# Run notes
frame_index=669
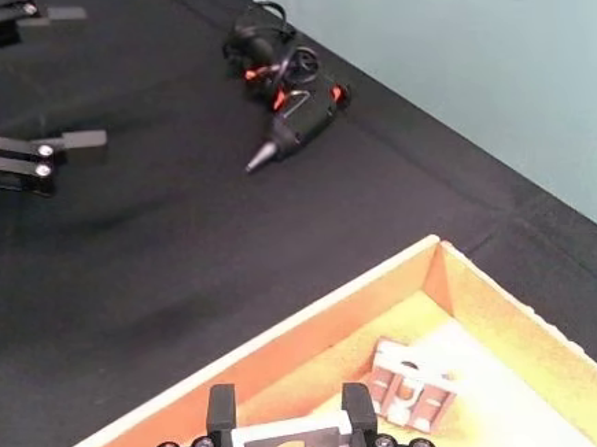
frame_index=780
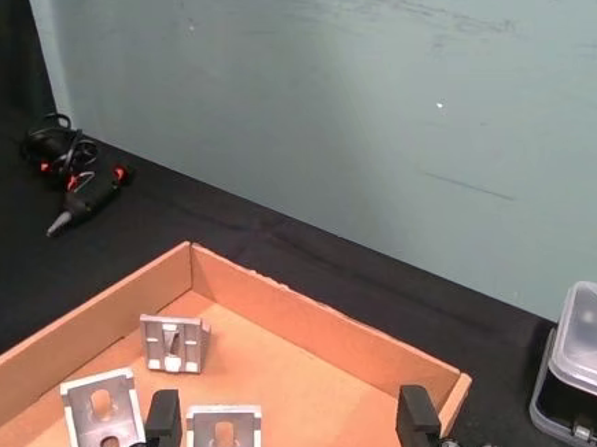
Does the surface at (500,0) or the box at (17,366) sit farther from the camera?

surface at (500,0)

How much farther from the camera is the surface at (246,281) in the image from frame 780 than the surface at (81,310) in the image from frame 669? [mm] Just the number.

74

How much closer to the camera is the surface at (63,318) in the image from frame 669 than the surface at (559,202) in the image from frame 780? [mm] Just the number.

353

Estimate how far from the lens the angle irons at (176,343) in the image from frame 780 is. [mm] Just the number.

306

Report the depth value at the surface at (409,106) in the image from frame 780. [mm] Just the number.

680

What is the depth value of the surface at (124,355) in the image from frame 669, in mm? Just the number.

266

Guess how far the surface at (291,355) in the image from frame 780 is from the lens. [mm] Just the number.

345

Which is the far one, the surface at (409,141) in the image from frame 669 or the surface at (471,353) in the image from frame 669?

surface at (409,141) in the image from frame 669

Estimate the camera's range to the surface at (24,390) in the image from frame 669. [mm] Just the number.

248

